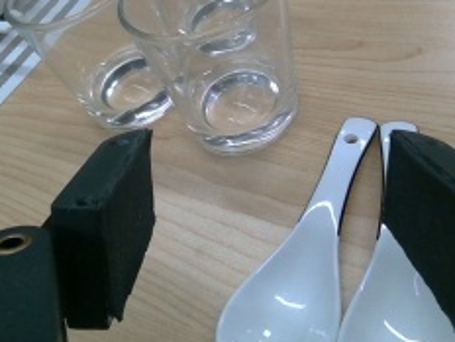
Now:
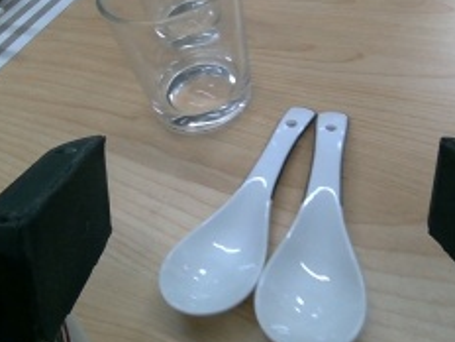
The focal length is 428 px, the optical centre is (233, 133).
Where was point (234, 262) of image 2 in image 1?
[302, 321]
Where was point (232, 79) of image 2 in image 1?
[274, 88]
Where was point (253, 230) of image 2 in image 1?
[322, 276]
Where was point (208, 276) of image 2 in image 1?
[274, 339]
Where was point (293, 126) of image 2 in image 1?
[353, 142]
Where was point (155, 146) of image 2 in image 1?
[193, 171]
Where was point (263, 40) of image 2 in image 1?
[304, 38]
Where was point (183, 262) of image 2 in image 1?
[242, 321]
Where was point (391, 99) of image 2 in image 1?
out of view
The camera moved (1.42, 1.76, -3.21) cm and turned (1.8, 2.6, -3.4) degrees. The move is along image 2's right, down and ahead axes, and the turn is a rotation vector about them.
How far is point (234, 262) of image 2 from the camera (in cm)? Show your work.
In image 1: (302, 321)
Lens distortion: small
With the camera's turn undone = (302, 321) rotated by (-1.8, -2.6, 3.4) degrees = (271, 339)
Disparity in y = 339 - 262 = 77 px
Pixels from centre = 339 - 133 = 206 px
Depth = (focal length × move down - pixels from centre × move ahead) / disparity = (428 × 1.76 - 206 × (-3.21)) / 77 = (753.28 - (-661.26)) / 77 = 1414.54 / 77 = 18.4 cm
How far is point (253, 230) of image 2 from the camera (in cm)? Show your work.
In image 1: (322, 276)
Lens distortion: small
With the camera's turn undone = (322, 276) rotated by (-1.8, -2.6, 3.4) degrees = (294, 294)
Disparity in y = 294 - 230 = 64 px
Pixels from centre = 294 - 133 = 161 px
Depth = (focal length × move down - pixels from centre × move ahead) / disparity = (428 × 1.76 - 161 × (-3.21)) / 64 = (753.28 - (-516.81)) / 64 = 1270.09 / 64 = 19.8 cm
